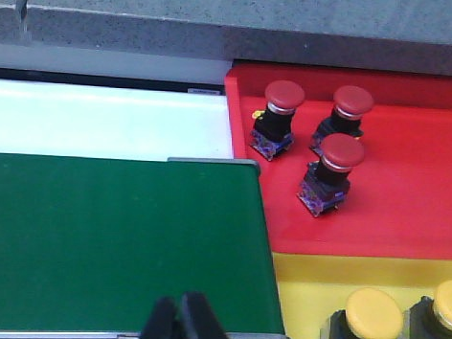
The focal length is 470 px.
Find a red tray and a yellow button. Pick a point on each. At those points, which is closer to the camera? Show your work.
Red tray: pixel (415, 204), depth ≈ 47.3 cm
Yellow button: pixel (374, 317), depth ≈ 31.0 cm
Comparison: 31.0 < 47.3
Closer: yellow button
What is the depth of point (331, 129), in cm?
47.3
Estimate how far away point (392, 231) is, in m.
0.450
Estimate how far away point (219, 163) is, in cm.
39.4
